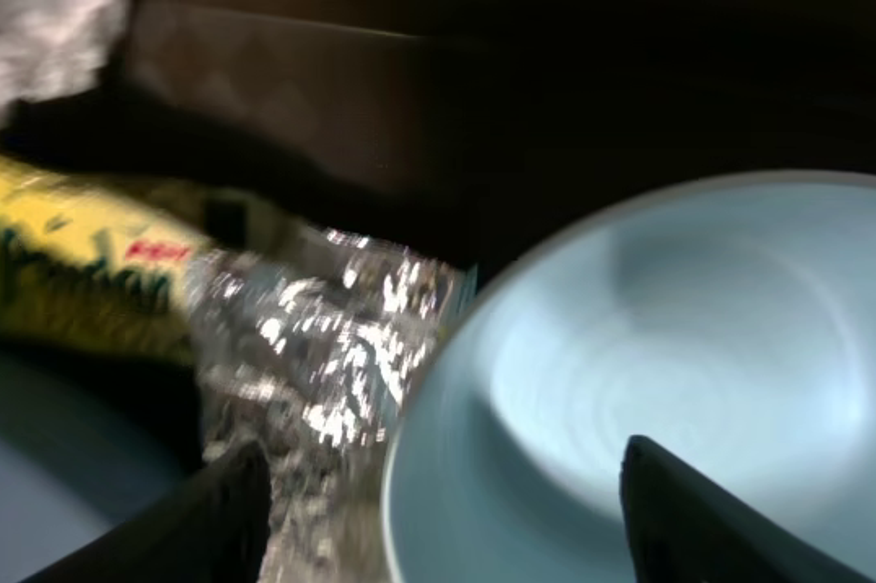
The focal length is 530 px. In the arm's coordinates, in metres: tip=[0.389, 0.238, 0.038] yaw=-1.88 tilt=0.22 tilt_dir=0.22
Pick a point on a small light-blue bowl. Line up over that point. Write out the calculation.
Small light-blue bowl: at (725, 323)
Going straight down, the gripper lands at: (439, 449)
Error right in the picture ~ 0.065 m
Error up in the picture ~ 0.020 m
Picture right, in the arm's axes = (cos(yaw), sin(yaw)) = (cos(-1.88), sin(-1.88)) = (-0.304, -0.953)
Picture up, in the arm's axes = (-sin(yaw), cos(yaw)) = (0.953, -0.304)
Move = error right * picture right + error up * picture up = 0.065 * (-0.304, -0.953) + 0.020 * (0.953, -0.304) = (-0.001, -0.068) m
New position = tip + move = (0.389, 0.238) + (-0.001, -0.068) = (0.388, 0.170) m
Distance to move = sqrt((-0.001)**2 + (-0.068)**2) = 0.068 m
Lined up before the move (within 0.02 m)? 0.068 >= 0.02, so no
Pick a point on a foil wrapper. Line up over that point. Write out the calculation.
Foil wrapper: at (324, 310)
Going straight down, the gripper lands at: (439, 449)
Error right in the picture ~ -0.030 m
Error up in the picture ~ 0.023 m
Picture right, in the arm's axes = (cos(yaw), sin(yaw)) = (cos(-1.88), sin(-1.88)) = (-0.304, -0.953)
Picture up, in the arm's axes = (-sin(yaw), cos(yaw)) = (0.953, -0.304)
Move = error right * picture right + error up * picture up = -0.030 * (-0.304, -0.953) + 0.023 * (0.953, -0.304) = (0.031, 0.022) m
New position = tip + move = (0.389, 0.238) + (0.031, 0.022) = (0.420, 0.260) m
Distance to move = sqrt(0.031**2 + 0.022**2) = 0.038 m
Lined up before the move (within 0.02 m)? 0.038 >= 0.02, so no
